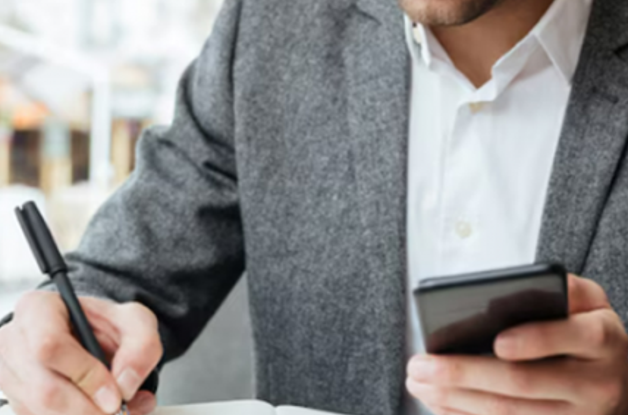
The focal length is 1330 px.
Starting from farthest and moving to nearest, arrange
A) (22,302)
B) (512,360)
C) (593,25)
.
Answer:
(593,25)
(22,302)
(512,360)

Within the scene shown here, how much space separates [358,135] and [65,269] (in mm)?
436

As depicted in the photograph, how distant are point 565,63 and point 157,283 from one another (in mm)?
465

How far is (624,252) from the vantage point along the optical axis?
124 centimetres

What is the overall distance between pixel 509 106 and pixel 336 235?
8.7 inches

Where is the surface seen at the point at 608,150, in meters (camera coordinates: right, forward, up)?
(0.27, 1.25, 0.05)

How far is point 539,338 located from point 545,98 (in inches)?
22.9

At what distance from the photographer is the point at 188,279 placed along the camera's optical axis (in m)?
1.38

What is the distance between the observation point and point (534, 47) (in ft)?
4.40

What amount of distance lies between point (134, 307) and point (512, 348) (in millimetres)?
323

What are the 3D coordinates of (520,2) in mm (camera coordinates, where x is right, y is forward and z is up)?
(213, 1380, 213)

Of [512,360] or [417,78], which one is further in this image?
[417,78]

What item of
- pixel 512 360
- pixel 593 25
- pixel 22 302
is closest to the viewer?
pixel 512 360

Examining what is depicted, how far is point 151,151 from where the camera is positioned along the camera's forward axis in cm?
143

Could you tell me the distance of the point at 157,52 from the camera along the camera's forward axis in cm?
207

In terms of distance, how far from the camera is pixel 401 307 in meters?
1.29

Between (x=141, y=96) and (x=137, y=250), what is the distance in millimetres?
787

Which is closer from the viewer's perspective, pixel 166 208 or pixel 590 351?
pixel 590 351

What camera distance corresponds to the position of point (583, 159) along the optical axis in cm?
125

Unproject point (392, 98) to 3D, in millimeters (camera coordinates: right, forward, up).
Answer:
(78, 1325, 108)

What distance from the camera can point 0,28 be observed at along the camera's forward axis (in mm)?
1755

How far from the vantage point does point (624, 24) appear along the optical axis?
1.31m
